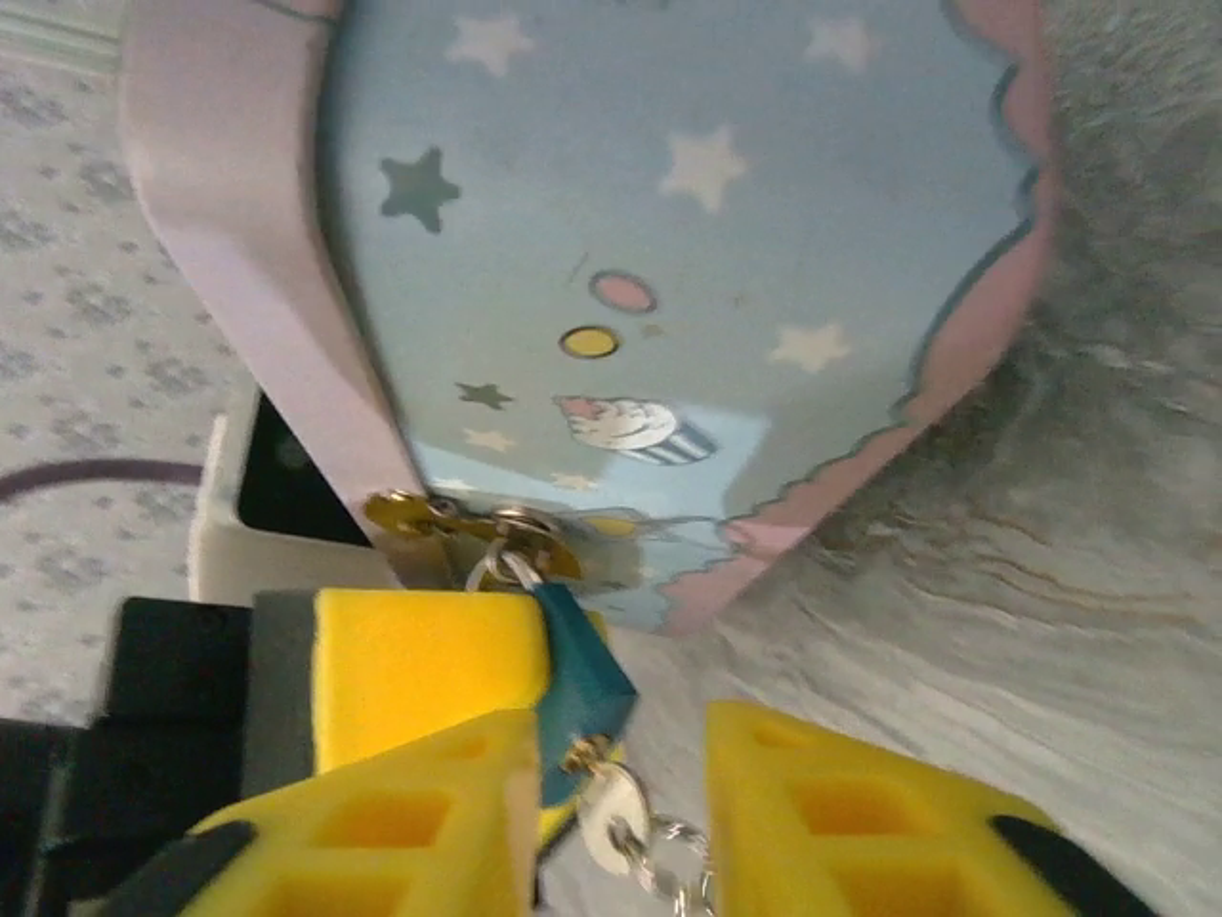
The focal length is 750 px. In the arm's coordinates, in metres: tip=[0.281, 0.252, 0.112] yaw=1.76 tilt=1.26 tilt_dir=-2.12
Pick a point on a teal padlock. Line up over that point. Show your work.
Teal padlock: pixel (569, 669)
Where the gripper would land: (1125, 705)
Error right in the picture ≈ -0.016 m
Error up in the picture ≈ 0.008 m
Picture right, in the arm's axes = (cos(yaw), sin(yaw)) = (cos(1.76), sin(1.76)) = (-0.188, 0.982)
Picture up, in the arm's axes = (-sin(yaw), cos(yaw)) = (-0.982, -0.188)
Move = error right · picture right + error up · picture up = -0.016 · (-0.188, 0.982) + 0.008 · (-0.982, -0.188) = (-0.005, -0.017) m
Target = tip + move = (0.281, 0.252) + (-0.005, -0.017) = (0.276, 0.235) m
Distance to move = √((-0.005)² + (-0.017)²) = 0.018 m
Lined up to begin with (within 0.02 m)? 0.018 < 0.02, so yes
